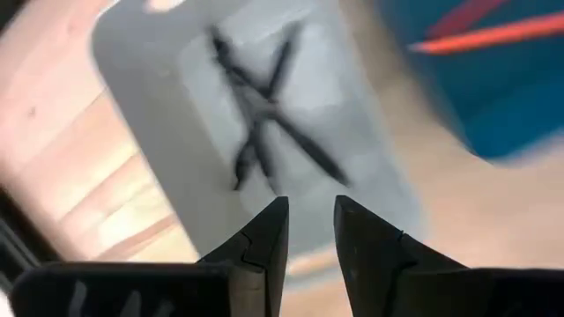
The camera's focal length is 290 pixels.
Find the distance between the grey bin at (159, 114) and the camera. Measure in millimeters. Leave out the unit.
219
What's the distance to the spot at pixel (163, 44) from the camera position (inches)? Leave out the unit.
7.8
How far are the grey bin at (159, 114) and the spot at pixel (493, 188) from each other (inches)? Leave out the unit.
10.3
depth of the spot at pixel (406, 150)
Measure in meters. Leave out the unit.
0.220
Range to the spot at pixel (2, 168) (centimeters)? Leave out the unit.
30.2
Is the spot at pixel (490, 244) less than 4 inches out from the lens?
no
